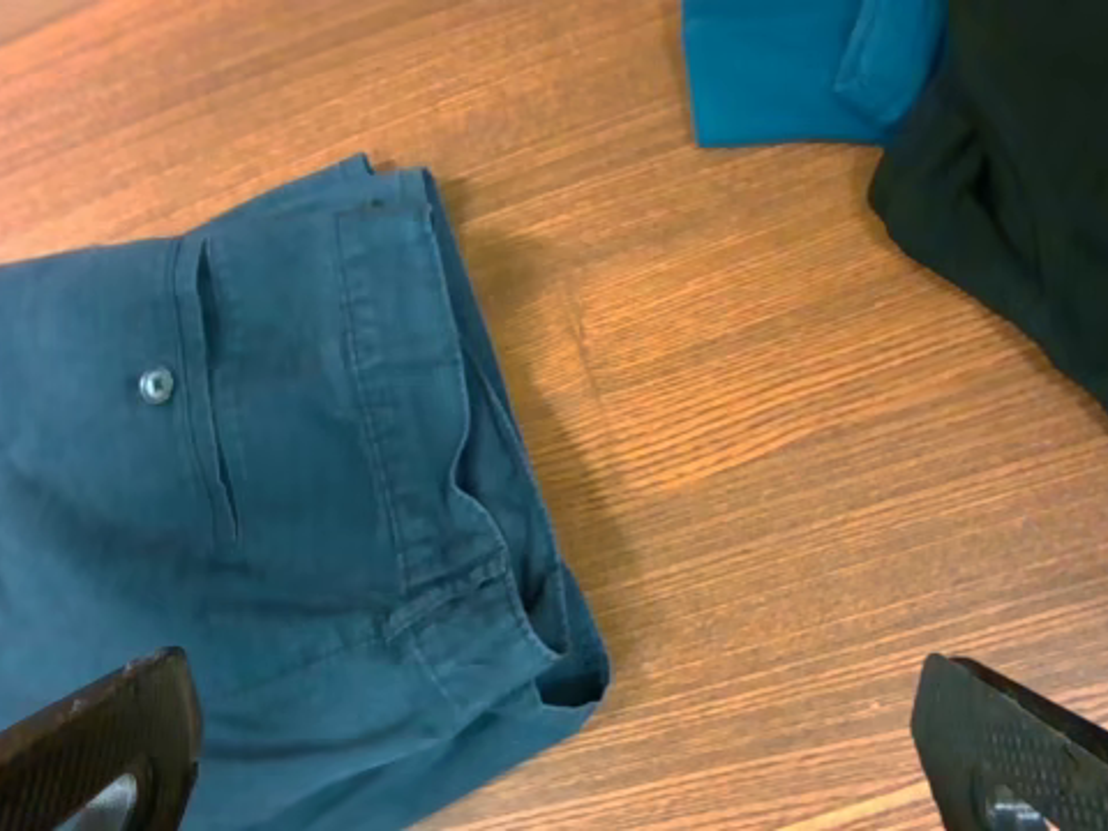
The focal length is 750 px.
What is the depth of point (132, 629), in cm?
26.2
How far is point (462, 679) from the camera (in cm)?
24.3
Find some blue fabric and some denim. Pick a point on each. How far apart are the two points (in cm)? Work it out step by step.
Blue fabric: pixel (806, 68), depth ≈ 31.7 cm
Denim: pixel (285, 522), depth ≈ 26.5 cm
Offset across the image ≈ 27.4 cm
Depth offset = 31.7 - 26.5 = 5.2 cm
Distance = √(offset across the image² + depth offset²) = √(27.4² + 5.2²) = 27.9 cm
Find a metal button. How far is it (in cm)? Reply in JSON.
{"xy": [155, 382], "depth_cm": 28.0}
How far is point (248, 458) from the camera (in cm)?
27.1
